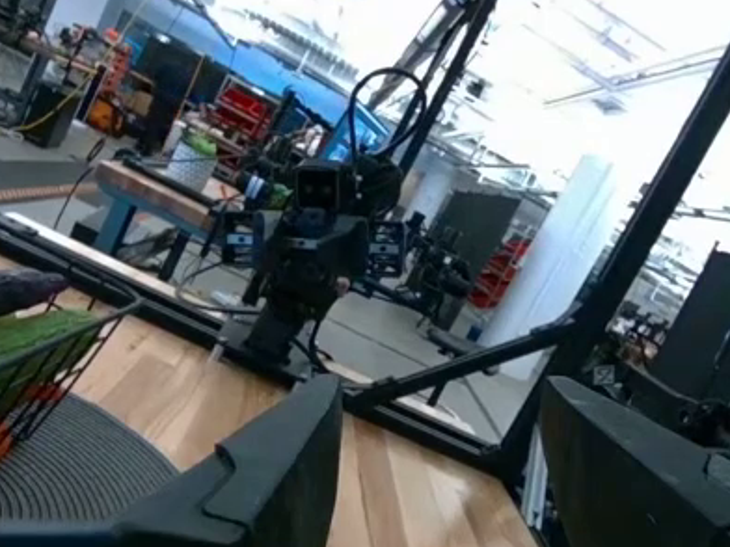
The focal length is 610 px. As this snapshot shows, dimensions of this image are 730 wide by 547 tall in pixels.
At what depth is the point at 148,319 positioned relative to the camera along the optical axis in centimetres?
73.0

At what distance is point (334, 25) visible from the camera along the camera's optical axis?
4.962 m

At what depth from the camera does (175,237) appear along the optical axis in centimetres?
282.5

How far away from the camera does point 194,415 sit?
22.18 inches

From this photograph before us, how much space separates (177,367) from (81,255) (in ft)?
0.807

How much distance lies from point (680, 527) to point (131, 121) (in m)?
5.495

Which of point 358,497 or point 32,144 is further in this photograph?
point 32,144

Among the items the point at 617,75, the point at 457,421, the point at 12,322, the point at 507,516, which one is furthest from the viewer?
the point at 617,75

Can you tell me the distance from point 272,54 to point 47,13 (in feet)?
5.731

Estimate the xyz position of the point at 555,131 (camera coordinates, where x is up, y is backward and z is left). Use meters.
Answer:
(1.204, -5.090, -1.622)

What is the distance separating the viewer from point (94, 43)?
5060 mm

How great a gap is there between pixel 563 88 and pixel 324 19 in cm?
203.9

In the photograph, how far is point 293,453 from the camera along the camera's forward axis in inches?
2.91

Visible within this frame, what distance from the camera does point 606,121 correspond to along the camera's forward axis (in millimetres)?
4997

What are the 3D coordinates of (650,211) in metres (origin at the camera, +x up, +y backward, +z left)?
(0.076, -0.719, -0.348)

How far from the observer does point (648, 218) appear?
720 mm

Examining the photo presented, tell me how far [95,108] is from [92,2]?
826 mm

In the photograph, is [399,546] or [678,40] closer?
[399,546]

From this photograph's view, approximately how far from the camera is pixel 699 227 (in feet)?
12.942

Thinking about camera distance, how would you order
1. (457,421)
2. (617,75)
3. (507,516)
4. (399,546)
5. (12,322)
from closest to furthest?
(12,322) < (399,546) < (507,516) < (457,421) < (617,75)

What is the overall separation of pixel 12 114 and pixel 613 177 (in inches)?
189.82

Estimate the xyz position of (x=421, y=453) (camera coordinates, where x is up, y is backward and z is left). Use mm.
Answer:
(-225, -744, -71)

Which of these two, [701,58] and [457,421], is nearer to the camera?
[457,421]
